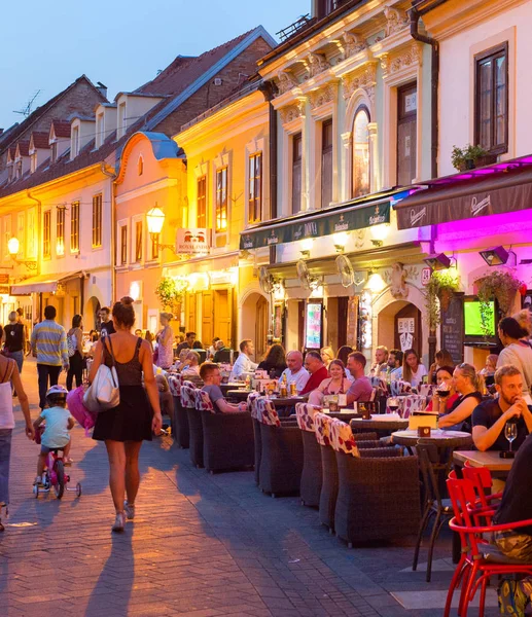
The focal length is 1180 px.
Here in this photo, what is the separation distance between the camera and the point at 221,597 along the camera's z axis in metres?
7.25

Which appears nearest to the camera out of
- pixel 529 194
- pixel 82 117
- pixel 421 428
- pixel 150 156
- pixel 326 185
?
pixel 421 428

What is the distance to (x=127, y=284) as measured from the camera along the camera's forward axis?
3769 centimetres

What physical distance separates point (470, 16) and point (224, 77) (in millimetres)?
20786

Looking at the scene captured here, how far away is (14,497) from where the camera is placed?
11.2 meters

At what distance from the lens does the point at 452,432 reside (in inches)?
377

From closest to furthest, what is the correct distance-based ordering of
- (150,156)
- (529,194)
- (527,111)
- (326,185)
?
1. (529,194)
2. (527,111)
3. (326,185)
4. (150,156)

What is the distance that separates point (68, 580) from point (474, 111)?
11639 mm

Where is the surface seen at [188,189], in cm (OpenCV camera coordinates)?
(-214, -330, 3269)

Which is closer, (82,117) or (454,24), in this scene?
(454,24)

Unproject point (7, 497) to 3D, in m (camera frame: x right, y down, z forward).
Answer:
(-2.07, 1.51, 9.43)

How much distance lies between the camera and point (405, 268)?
1988 cm

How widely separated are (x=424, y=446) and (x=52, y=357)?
460 inches

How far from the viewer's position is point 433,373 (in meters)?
14.9

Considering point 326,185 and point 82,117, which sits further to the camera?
point 82,117

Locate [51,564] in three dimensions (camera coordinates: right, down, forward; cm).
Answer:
(-149, 178, 820)

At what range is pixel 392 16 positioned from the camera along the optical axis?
19953 millimetres

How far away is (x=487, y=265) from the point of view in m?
17.1

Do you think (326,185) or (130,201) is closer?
(326,185)

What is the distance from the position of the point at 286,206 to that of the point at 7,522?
16375mm

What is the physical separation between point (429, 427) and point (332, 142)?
14.2 m

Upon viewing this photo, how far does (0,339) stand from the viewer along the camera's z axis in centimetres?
994

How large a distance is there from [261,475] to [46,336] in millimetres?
8225
